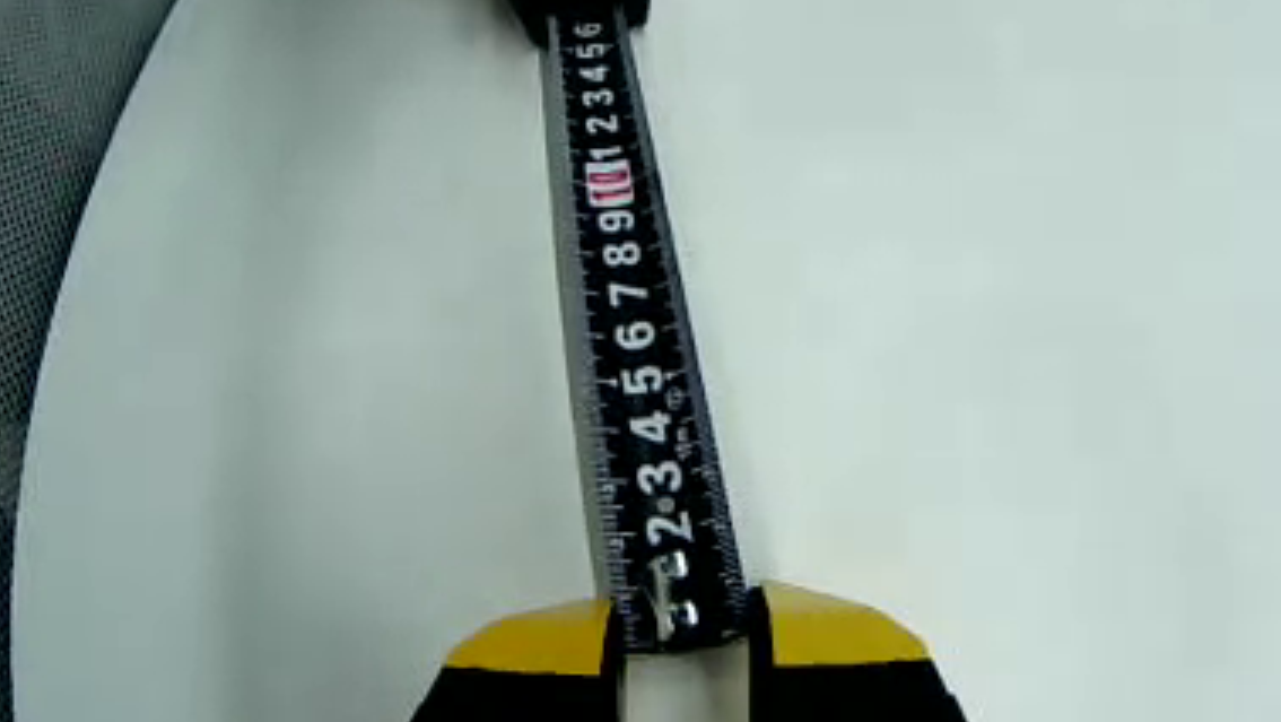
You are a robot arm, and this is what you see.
(1) How much is the width of the tape measure?
Solution: Measured across, the tape measure comes to 23 millimeters.
(2) From the camera, how far is the tape measure?
Solution: From the look of it, the tape measure is 126 millimeters from the camera.
